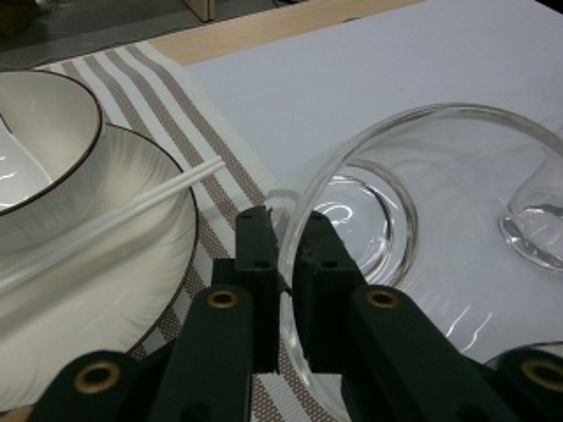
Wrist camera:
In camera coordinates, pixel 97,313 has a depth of 20.2 cm.
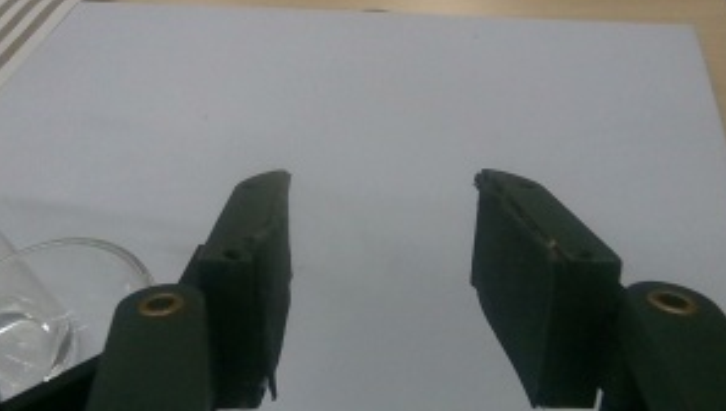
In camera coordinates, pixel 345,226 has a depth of 26.2 cm.
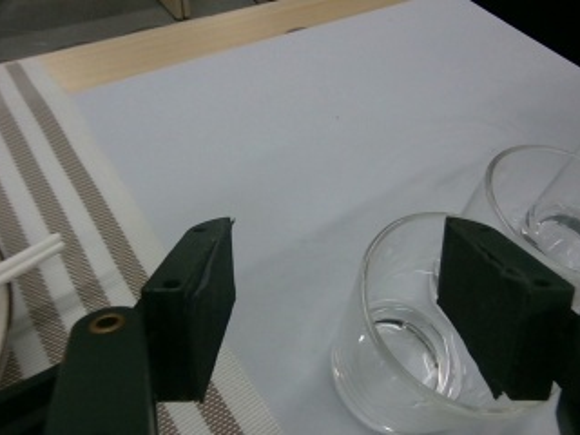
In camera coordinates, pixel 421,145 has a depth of 30.2 cm.
